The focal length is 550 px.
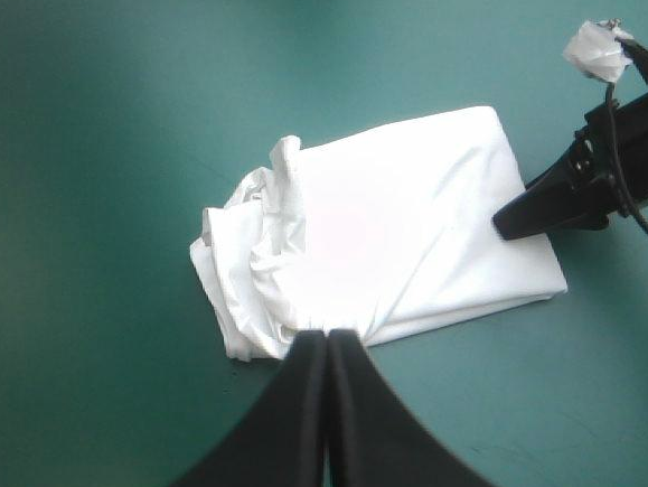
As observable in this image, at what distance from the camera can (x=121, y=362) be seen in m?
0.403

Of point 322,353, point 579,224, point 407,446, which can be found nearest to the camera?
point 407,446

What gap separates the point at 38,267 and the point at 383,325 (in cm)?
26.6

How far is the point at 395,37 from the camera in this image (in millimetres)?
502

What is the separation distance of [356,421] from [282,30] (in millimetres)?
480

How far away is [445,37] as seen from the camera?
19.76 inches

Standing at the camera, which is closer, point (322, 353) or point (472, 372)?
point (322, 353)

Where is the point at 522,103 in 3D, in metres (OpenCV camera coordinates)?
(0.172, -0.122, 0.478)

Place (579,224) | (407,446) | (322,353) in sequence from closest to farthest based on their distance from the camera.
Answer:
1. (407,446)
2. (322,353)
3. (579,224)

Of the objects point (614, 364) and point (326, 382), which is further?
point (614, 364)

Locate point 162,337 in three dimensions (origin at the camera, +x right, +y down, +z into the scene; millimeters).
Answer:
(-118, 69, 409)

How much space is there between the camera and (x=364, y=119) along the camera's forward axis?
47.1 cm

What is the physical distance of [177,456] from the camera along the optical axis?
38.2 centimetres

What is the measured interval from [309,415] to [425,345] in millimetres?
334

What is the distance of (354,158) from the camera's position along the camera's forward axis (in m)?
0.452

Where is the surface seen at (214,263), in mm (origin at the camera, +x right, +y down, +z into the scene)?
(-81, 15, 412)

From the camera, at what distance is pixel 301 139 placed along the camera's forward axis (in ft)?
1.522

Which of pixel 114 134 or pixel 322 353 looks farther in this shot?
pixel 114 134

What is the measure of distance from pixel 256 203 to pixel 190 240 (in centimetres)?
5.9

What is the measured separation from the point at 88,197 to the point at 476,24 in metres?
0.374

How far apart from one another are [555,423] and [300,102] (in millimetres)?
318

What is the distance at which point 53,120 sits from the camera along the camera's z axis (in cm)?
47.3

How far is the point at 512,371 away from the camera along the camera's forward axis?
0.399 metres
